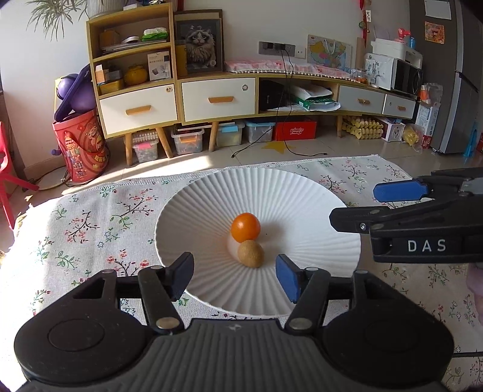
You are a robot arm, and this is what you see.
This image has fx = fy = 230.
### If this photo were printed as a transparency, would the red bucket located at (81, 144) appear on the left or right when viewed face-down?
right

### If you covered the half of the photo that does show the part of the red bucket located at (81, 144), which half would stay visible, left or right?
right

